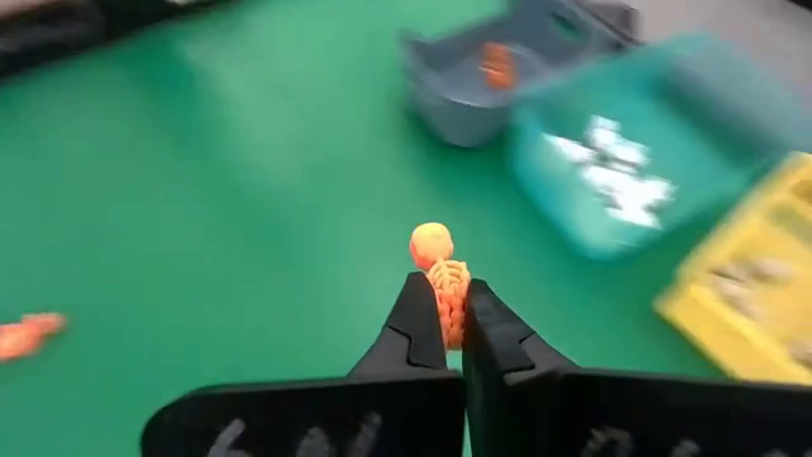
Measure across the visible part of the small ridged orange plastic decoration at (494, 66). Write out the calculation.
Physical size ~ 3.1 cm
Endpoints: (481, 66), (513, 66)
Apparent size = 513 - 481 = 32 px
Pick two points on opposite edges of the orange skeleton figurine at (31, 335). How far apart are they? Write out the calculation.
Physical size ~ 2.5 cm
Endpoints: (26, 315), (35, 352)
Apparent size = sqrt((35 - 26)**2 + (352 - 315)**2) = 38 px
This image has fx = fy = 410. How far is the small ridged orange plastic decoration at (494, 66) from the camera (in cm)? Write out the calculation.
Depth = focal length * physical size / apparent size = 410 * 3.1 / 32 = 39.7 cm
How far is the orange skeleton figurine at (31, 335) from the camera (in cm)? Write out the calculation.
Depth = focal length * physical size / apparent size = 410 * 2.5 / 38 = 27.0 cm
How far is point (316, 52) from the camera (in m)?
0.40
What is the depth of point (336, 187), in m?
0.33
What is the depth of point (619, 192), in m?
0.32
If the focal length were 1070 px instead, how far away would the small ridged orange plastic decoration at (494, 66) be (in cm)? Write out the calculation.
Depth = focal length * physical size / apparent size = 1070 * 3.1 / 32 = 103.7 cm
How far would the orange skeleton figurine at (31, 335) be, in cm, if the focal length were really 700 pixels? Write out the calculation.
Depth = focal length * physical size / apparent size = 700 * 2.5 / 38 = 46.1 cm
